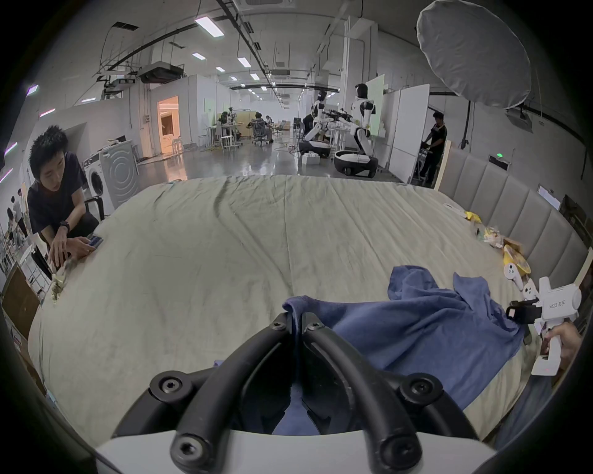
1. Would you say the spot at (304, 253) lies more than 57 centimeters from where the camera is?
no
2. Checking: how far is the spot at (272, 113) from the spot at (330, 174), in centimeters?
474.2 centimeters
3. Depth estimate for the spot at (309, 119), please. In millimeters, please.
Roughly 3722 millimeters from the viewpoint.
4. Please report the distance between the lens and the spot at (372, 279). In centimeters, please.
34.8 centimeters.
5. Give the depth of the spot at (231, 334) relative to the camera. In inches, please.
It's roughly 9.4 inches from the lens.
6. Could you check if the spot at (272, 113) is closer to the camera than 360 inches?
yes
